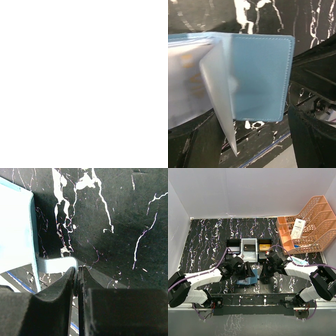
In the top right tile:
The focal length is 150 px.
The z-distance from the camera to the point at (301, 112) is 11.0 centimeters.
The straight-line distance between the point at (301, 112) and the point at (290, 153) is 33.5 centimeters.
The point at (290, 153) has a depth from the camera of 39.3 centimeters.
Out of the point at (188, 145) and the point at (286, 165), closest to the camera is the point at (188, 145).
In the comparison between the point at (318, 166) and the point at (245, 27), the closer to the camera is the point at (318, 166).
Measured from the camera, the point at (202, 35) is 13.9 centimeters away.
